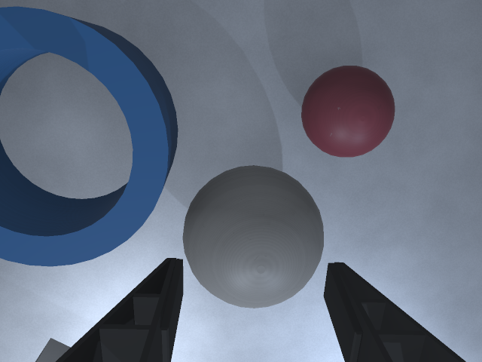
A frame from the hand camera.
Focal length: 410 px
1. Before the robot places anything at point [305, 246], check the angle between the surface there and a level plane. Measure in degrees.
37
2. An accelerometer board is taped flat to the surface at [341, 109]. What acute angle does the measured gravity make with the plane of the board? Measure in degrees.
65
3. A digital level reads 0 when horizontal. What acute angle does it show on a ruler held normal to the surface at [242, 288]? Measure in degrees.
67
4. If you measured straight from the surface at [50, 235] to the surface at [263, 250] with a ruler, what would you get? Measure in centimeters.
9.1
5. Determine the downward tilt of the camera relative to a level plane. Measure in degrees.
73
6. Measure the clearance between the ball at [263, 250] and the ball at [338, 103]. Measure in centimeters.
1.9
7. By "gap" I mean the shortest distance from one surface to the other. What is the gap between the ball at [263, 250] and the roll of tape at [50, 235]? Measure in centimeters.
1.5
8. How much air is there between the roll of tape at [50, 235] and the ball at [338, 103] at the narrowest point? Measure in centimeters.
6.1
